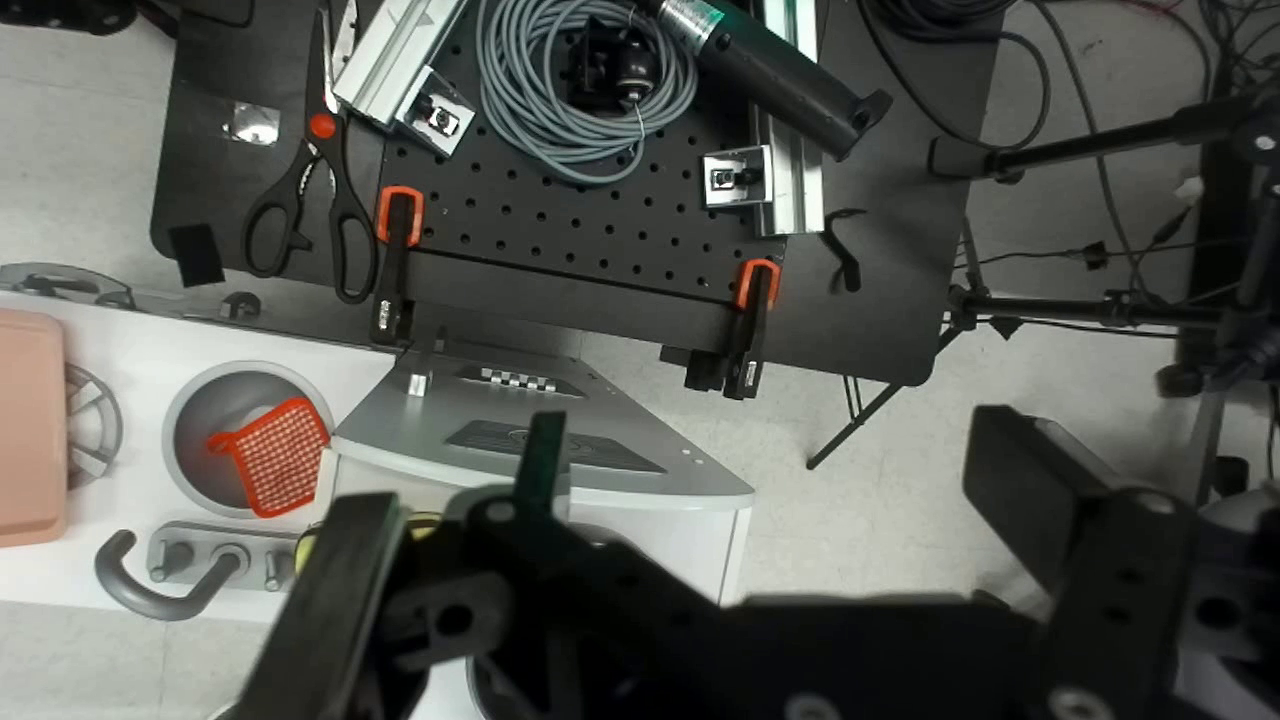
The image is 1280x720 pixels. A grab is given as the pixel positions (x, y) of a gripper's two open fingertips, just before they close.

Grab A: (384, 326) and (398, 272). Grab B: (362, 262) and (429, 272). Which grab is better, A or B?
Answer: B

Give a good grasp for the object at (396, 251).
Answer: [[369, 262], [423, 268]]

